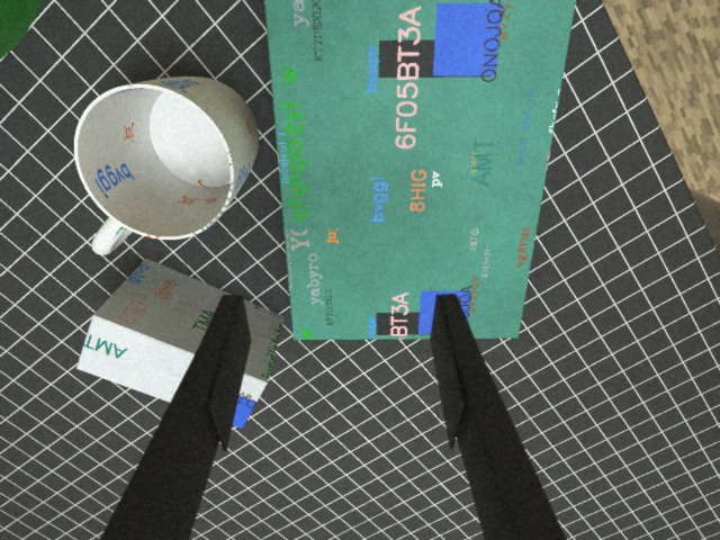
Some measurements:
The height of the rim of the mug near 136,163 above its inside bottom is 7.5 cm.
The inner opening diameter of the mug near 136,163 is 6.9 cm.
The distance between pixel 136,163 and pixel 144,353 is 10.8 cm.
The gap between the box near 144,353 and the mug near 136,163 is 2.6 cm.
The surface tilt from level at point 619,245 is 0°.
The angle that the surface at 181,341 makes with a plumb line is 0°.
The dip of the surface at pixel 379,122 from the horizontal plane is 0°.
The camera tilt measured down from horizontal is 63°.
